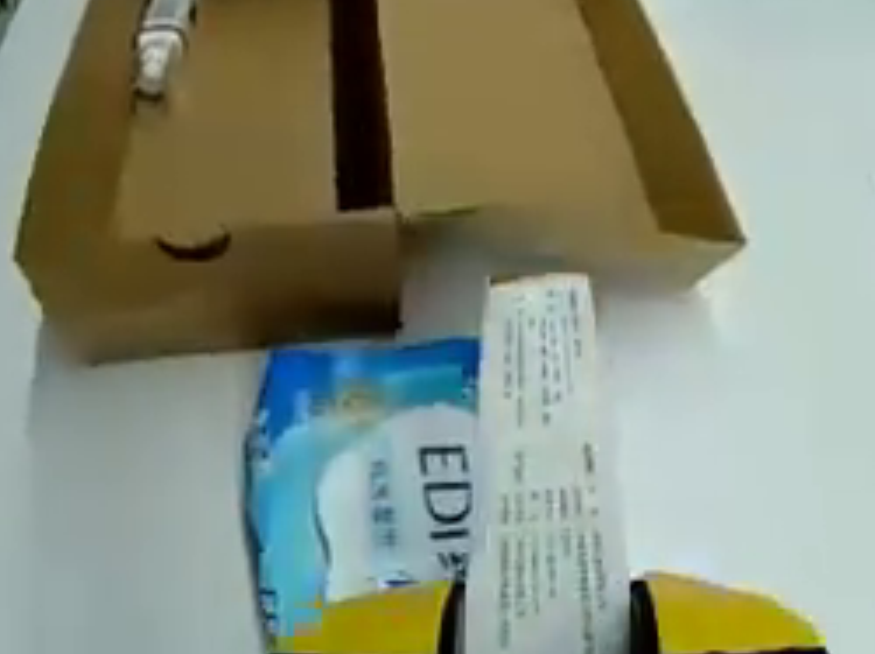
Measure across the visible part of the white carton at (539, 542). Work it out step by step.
Physical size ~ 2.4 cm
Edge pixels: (479, 545), (619, 540)
Size in pixels = sqrt((619 - 479)**2 + (545 - 540)**2) = 140 px
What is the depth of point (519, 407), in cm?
14.9
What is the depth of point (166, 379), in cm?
30.1
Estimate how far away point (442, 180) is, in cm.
28.3
